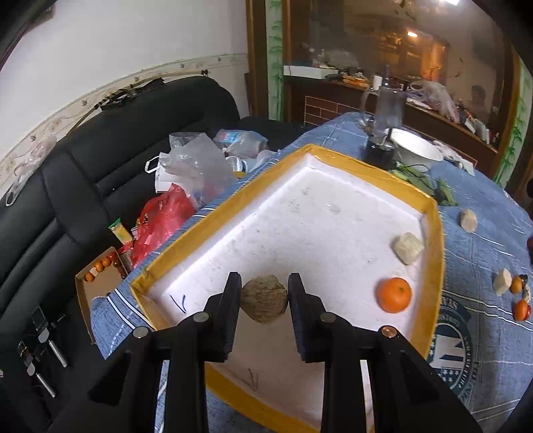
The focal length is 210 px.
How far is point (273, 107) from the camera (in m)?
1.248
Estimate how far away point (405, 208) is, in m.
0.258
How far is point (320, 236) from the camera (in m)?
0.229
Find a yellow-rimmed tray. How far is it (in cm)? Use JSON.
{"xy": [433, 266], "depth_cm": 16.7}
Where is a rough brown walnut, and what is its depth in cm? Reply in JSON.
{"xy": [264, 299], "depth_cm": 10.9}
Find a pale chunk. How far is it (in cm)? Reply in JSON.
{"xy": [408, 248], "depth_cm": 18.6}
